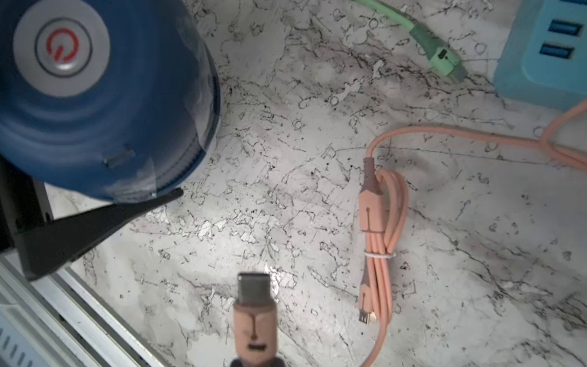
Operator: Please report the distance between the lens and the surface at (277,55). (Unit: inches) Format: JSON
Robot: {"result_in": 8.6}
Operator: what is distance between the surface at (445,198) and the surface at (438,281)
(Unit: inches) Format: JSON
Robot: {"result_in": 1.9}
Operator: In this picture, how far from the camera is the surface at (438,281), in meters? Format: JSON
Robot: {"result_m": 0.208}
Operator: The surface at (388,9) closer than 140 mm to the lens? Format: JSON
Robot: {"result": false}
